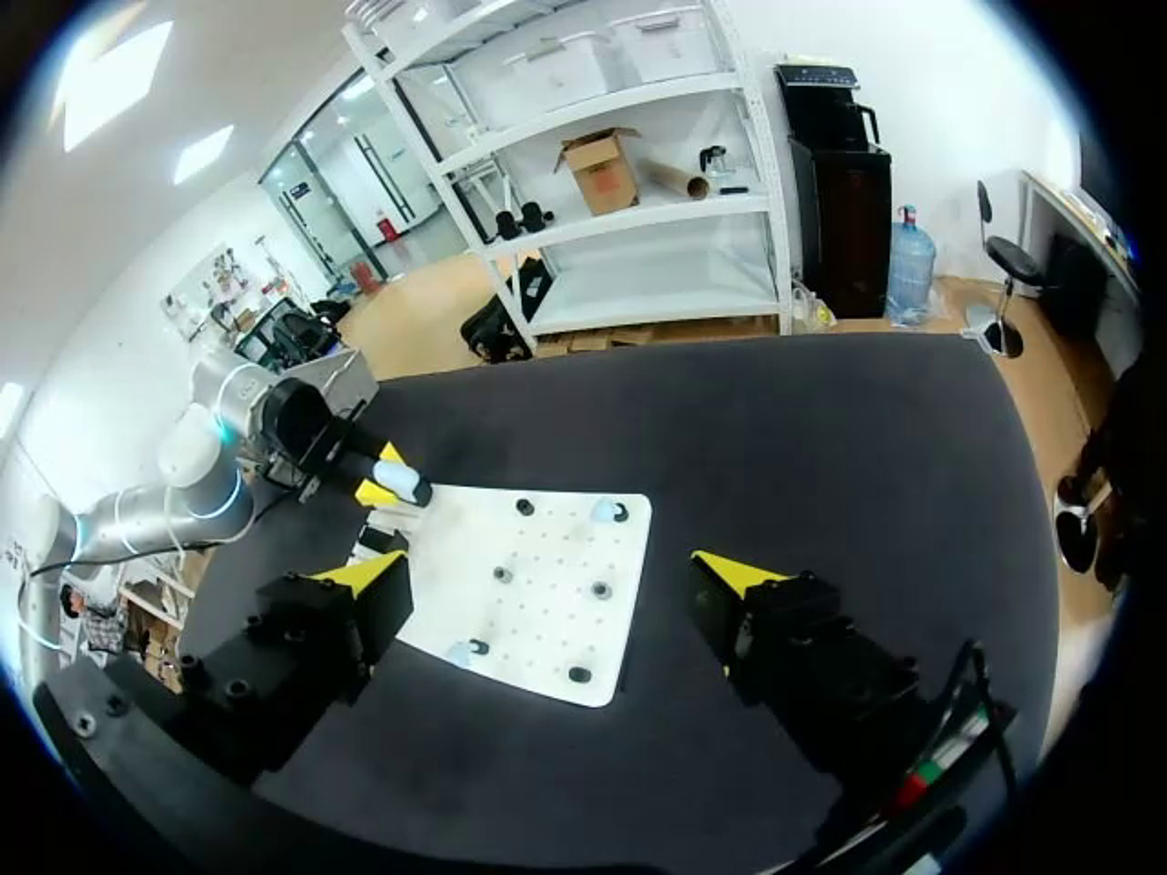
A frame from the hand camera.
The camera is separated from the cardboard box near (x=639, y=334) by 154.8 cm.
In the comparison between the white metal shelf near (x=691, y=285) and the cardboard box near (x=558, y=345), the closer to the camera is the white metal shelf.
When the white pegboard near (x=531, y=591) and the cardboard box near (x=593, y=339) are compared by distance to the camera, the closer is the white pegboard.
